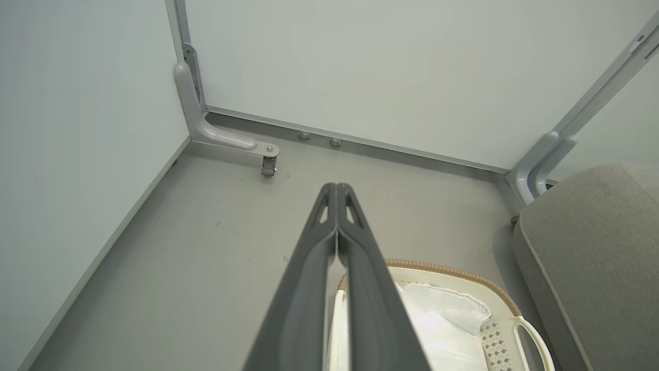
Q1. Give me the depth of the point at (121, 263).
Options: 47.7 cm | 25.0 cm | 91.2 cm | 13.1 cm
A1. 47.7 cm

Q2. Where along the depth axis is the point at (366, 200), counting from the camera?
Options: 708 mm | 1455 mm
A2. 708 mm

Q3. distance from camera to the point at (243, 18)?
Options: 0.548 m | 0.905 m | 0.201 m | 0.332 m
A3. 0.548 m

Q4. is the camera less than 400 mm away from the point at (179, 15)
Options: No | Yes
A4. No

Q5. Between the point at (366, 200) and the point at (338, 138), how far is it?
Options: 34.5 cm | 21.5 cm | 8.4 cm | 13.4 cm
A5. 21.5 cm

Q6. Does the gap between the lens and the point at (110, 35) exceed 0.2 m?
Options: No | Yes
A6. Yes

